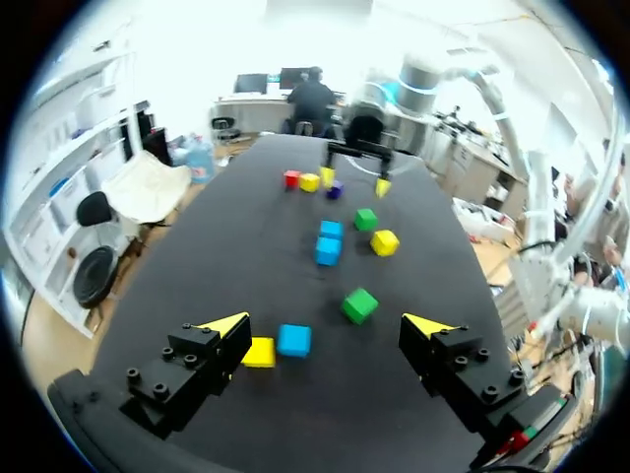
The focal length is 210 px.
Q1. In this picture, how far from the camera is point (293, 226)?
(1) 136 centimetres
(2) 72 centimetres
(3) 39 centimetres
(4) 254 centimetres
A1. 3

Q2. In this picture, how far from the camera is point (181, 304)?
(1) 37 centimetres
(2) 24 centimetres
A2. 2

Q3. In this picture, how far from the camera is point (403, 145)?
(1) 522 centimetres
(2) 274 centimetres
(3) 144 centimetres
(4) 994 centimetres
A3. 2

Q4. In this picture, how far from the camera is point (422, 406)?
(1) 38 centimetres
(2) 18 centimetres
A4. 2

